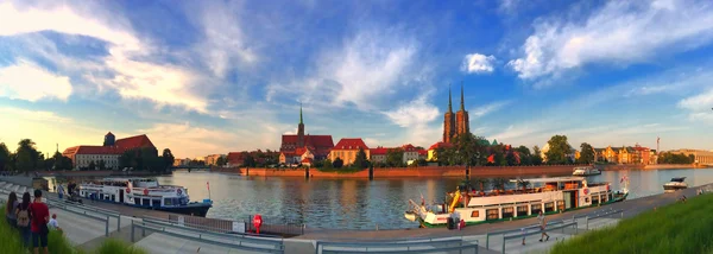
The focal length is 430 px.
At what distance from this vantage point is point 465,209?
107 ft

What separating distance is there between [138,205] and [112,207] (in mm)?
3002

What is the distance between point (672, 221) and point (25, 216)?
1716 centimetres

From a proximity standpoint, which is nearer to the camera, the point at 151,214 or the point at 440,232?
the point at 440,232

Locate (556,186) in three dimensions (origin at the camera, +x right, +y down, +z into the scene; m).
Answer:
(18.77, 5.62, 40.19)

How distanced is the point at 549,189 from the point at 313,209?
92.2 ft

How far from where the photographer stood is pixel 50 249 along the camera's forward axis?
9500mm

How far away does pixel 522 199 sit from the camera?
35.2 metres

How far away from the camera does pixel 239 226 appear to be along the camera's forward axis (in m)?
23.6

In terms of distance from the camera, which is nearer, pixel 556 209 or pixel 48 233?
pixel 48 233

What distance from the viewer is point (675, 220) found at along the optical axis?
1352cm

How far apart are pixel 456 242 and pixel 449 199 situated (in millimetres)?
20416

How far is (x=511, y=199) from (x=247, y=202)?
40.4 meters

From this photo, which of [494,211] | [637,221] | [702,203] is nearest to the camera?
[637,221]

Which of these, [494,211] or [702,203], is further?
[494,211]

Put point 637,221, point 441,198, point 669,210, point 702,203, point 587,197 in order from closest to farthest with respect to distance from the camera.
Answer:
1. point 637,221
2. point 669,210
3. point 702,203
4. point 587,197
5. point 441,198

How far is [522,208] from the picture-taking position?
35.3 meters

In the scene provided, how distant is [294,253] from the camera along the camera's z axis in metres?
16.1

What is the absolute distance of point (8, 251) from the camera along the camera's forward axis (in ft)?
24.1

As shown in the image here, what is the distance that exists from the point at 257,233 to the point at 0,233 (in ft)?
50.5

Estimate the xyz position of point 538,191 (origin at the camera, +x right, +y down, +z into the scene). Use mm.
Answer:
(16086, 5711, 37812)

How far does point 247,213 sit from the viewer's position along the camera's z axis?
50875 mm

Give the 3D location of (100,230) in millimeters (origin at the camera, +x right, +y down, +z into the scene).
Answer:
(-11964, 4858, 20031)
